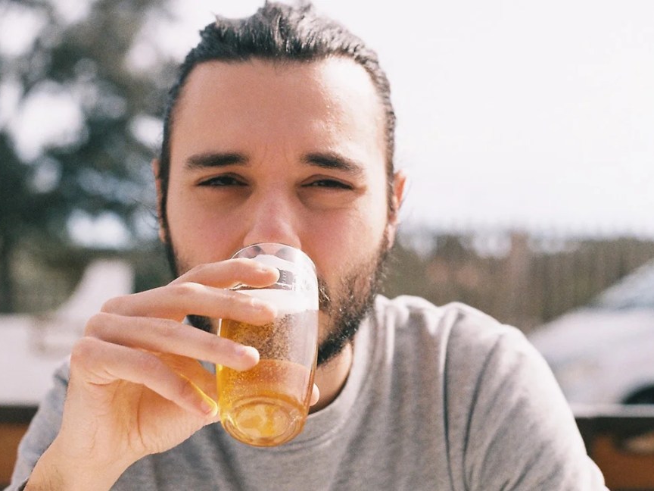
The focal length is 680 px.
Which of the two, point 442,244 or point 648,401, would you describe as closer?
point 648,401

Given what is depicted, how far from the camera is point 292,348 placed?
1010 millimetres

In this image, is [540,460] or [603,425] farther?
[603,425]

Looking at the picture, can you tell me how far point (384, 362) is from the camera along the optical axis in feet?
5.20

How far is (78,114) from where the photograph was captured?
12.9 metres

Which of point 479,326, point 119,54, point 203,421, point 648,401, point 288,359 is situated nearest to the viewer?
point 288,359

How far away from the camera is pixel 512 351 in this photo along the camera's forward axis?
1.56 m

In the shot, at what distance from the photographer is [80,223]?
12.9 m

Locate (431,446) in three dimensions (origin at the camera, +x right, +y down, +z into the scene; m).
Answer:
(0.22, 0.43, 1.45)

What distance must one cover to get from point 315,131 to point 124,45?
12.9 meters

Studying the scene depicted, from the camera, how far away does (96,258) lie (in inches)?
507

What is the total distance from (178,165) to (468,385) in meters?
0.80

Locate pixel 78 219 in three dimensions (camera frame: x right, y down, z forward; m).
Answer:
(-4.75, -0.50, 12.88)

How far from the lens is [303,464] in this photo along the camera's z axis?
4.58ft

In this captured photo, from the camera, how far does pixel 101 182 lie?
42.4 ft

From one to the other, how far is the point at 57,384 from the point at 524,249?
245 inches

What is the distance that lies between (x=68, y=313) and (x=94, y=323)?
6594 millimetres

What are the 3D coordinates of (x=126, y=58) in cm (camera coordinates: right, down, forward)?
(-391, -364, 1317)

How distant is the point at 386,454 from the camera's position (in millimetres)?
1442

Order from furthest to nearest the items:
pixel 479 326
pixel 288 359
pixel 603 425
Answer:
pixel 603 425 → pixel 479 326 → pixel 288 359

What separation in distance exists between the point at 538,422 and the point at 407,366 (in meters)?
0.32

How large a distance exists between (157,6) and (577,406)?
13131mm

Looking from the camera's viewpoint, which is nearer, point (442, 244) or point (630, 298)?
point (630, 298)
